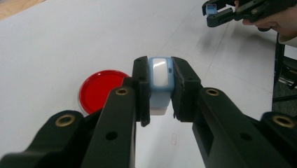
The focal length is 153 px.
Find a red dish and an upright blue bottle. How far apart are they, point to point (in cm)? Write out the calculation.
Red dish: at (99, 89), depth: about 20.9 cm
Upright blue bottle: at (160, 82), depth: about 9.8 cm
Gap across the image: about 7.5 cm
Depth gap = 20.9 - 9.8 = 11.1 cm
Straight-line distance = sqrt(gap across the image^2 + depth gap^2) = sqrt(7.5^2 + 11.1^2) = 13.4 cm
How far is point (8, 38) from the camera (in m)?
0.268
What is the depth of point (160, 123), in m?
0.201
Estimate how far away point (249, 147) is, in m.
0.048
